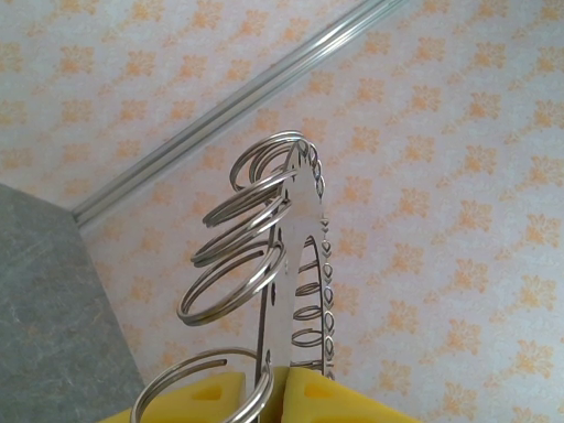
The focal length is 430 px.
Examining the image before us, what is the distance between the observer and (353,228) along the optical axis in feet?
2.444

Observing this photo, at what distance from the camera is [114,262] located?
0.830 metres

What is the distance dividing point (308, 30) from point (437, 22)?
0.231m

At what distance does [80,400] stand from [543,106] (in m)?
0.812

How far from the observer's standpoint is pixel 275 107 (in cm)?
83.7

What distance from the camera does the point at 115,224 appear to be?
852 millimetres

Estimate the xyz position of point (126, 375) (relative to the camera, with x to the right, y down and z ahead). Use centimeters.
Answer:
(-24.1, 25.3, 64.3)

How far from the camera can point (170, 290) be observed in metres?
0.786

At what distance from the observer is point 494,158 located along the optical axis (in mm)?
721

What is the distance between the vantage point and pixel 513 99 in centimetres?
73.8

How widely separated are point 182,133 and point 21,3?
1.219 ft

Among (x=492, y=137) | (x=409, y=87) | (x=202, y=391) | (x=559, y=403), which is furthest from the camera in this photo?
(x=409, y=87)

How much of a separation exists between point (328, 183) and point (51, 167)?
18.95 inches

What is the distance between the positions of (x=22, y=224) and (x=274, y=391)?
0.683m

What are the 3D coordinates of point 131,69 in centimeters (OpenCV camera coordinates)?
(-22.9, -21.5, 65.5)

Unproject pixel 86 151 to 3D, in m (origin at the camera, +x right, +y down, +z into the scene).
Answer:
(-0.341, -0.105, 0.740)

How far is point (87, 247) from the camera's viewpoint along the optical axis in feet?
2.796

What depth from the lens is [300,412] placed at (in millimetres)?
71

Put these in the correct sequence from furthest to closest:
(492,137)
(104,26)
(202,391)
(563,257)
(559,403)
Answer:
1. (492,137)
2. (563,257)
3. (559,403)
4. (104,26)
5. (202,391)

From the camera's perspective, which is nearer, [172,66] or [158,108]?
[172,66]

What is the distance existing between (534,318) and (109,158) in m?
0.748

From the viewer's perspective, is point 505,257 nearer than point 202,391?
No

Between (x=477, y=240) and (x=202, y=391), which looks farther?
(x=477, y=240)
